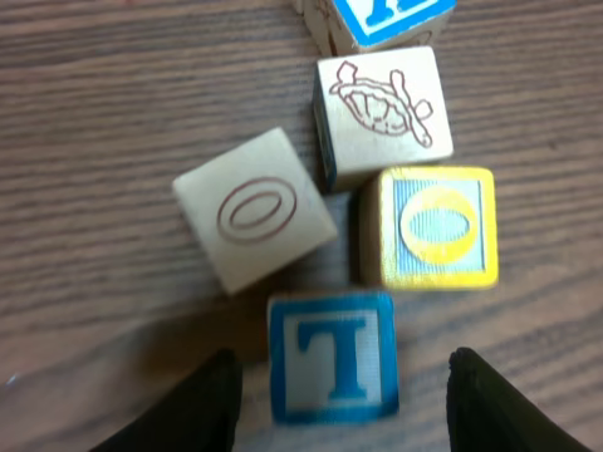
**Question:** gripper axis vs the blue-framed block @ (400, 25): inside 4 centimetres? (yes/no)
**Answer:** No

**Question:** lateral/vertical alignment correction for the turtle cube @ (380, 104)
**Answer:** 1.1 centimetres right / 5.5 centimetres up

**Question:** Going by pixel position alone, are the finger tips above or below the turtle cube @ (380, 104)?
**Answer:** Below

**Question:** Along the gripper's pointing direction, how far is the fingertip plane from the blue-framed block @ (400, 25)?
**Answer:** 4.4 centimetres

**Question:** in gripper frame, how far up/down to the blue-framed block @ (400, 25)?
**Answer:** 7.3 centimetres up

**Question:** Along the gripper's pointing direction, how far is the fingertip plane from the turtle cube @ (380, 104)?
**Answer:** 3.2 centimetres

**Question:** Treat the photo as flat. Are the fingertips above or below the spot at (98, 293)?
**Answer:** Below

